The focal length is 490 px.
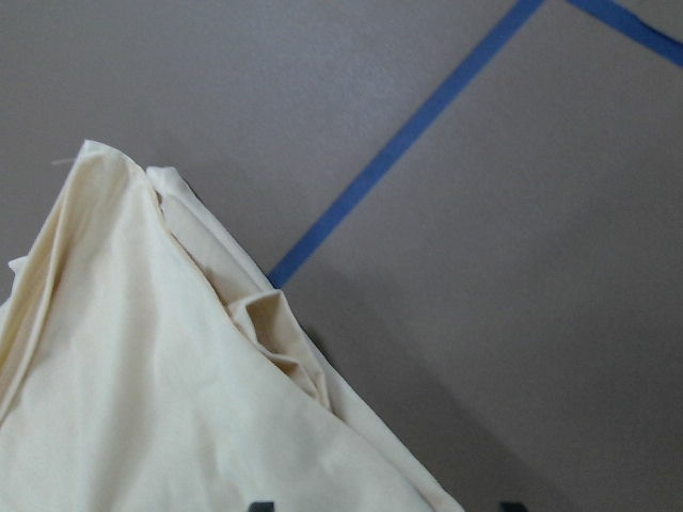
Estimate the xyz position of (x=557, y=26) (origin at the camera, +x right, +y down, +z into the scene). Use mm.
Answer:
(95, -101, 218)

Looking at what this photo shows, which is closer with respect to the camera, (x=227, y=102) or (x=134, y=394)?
(x=134, y=394)

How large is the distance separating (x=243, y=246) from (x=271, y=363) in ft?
0.217

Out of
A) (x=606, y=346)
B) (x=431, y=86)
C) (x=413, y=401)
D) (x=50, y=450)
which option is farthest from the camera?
(x=50, y=450)

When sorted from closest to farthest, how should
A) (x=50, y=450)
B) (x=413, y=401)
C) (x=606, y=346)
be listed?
1. (x=606, y=346)
2. (x=413, y=401)
3. (x=50, y=450)

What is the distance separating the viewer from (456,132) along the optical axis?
0.225 metres

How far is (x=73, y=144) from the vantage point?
0.306 meters

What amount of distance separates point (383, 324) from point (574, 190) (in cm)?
9.8

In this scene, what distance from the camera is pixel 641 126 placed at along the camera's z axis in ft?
0.654

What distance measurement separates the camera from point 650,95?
201 mm

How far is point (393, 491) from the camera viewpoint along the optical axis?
0.640 ft

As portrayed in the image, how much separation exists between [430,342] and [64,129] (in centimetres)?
26.3

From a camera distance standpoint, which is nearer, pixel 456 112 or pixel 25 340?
pixel 456 112

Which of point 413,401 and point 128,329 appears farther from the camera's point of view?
point 128,329

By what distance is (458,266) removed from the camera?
0.214 metres

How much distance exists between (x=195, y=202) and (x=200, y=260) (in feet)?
0.114

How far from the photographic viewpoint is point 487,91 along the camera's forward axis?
22.4cm

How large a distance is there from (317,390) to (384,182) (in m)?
0.100

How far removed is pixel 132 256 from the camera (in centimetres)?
25.3

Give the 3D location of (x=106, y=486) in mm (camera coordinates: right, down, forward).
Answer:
(-116, 114, 241)

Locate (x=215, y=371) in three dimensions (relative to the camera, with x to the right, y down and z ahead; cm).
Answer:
(-5.8, 5.3, 22.5)

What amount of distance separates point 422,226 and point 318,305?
6.1 cm

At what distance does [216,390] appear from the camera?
0.224 m
